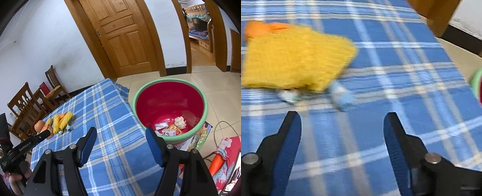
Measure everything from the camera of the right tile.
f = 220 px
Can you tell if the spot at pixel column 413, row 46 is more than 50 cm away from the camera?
no

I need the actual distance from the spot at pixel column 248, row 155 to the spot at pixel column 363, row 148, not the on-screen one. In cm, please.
14 cm

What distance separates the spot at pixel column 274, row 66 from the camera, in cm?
19 cm

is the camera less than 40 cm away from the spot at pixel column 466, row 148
yes

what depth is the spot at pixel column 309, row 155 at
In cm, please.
19 cm

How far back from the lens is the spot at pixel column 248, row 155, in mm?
77 mm

